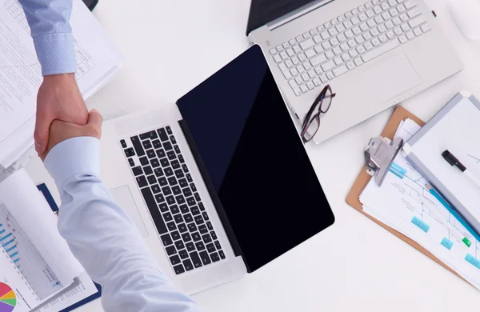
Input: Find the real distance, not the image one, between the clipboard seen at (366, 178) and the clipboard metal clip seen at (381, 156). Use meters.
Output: 0.05
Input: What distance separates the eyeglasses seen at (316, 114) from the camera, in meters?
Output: 1.55
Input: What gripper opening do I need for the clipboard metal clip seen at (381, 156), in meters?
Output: 0.08
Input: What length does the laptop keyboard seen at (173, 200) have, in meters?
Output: 0.27
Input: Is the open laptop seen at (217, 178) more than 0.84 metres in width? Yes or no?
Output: no
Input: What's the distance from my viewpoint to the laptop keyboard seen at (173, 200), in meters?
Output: 1.46
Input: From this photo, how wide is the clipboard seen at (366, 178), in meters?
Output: 0.21
